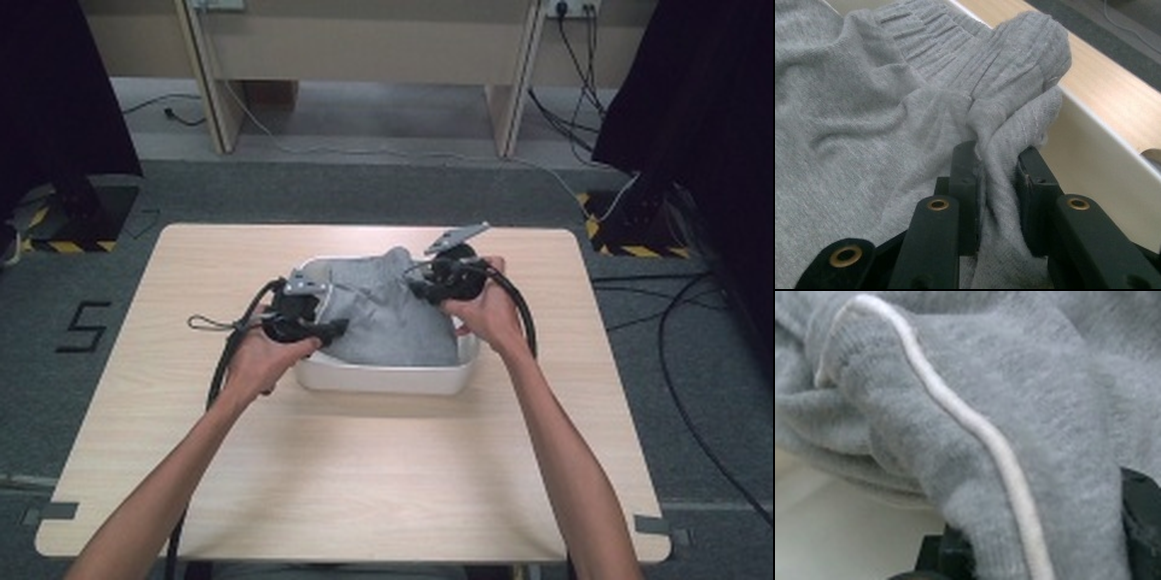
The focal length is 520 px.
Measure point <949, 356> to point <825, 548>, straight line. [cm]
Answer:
13.5
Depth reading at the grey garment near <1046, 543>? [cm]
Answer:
7.7
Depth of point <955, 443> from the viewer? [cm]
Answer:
8.6
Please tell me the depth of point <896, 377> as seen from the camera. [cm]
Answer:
9.6
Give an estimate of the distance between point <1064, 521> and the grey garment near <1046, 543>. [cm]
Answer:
0.6
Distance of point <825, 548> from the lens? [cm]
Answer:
20.7
